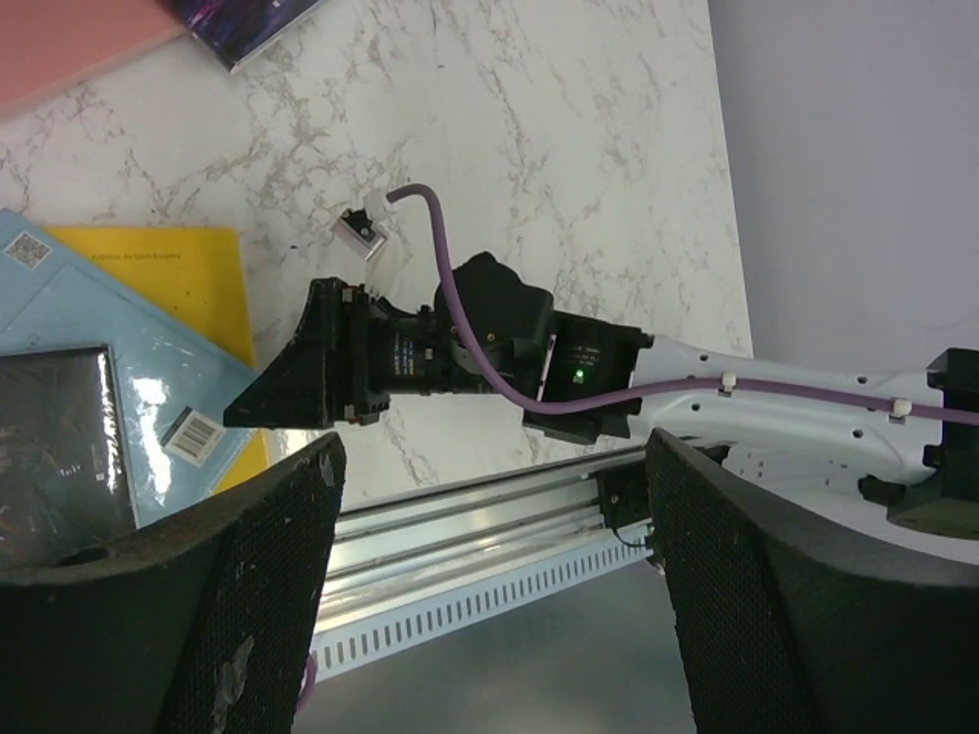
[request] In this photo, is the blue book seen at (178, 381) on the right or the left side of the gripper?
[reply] left
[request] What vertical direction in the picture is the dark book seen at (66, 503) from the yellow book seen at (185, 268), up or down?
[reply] down
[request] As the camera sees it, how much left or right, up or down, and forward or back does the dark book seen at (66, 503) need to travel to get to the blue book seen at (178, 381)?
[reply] right by 4.8 centimetres, up by 7.8 centimetres, forward by 4.7 centimetres
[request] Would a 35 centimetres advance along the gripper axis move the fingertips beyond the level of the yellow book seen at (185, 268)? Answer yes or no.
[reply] yes
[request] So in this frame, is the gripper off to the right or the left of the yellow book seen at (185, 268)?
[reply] right
